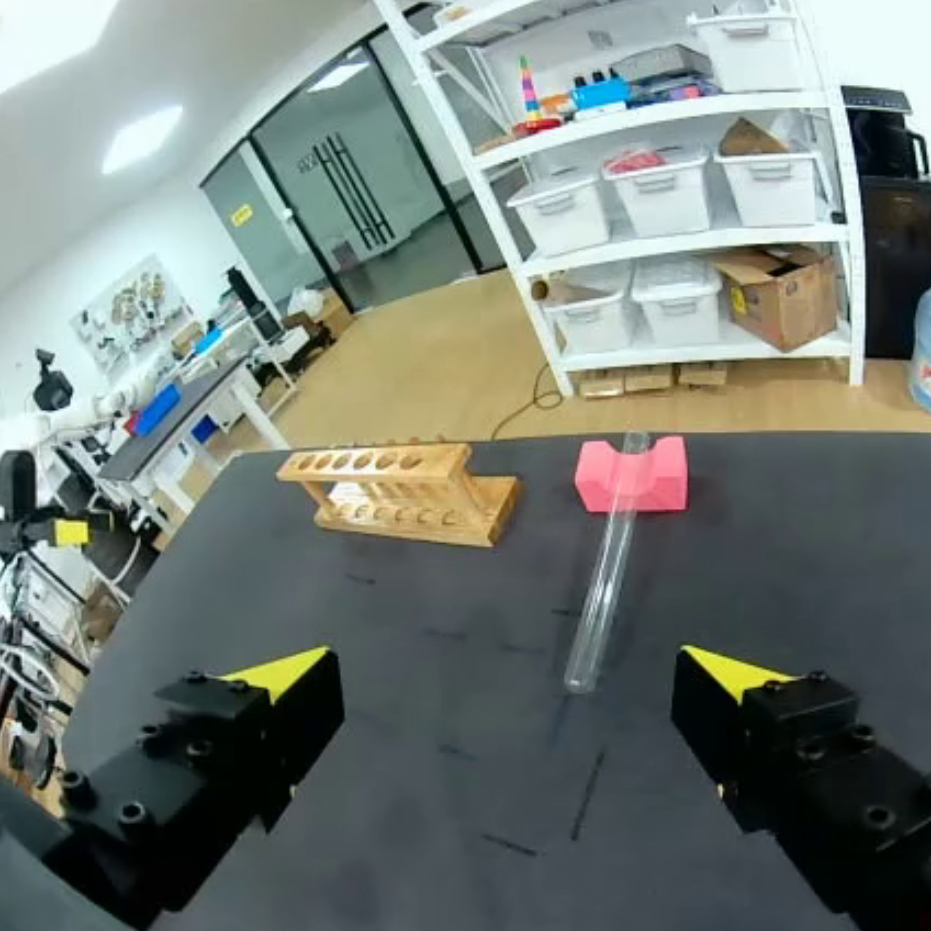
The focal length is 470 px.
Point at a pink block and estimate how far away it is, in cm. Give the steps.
Location: (655, 475)
Opposite edges: (576, 477), (685, 473)
Size in pixels = √((685 − 576)² + (477 − 473)²) = 109 px
Real size ≈ 8.2 cm
Distance from the camera = focal length × real size ÷ size in pixels = 470 × 8.2 ÷ 109 = 35.4 cm
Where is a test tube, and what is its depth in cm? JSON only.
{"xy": [598, 618], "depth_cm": 29.2}
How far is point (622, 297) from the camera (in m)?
1.479
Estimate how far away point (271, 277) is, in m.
4.184
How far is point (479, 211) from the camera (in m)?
3.074
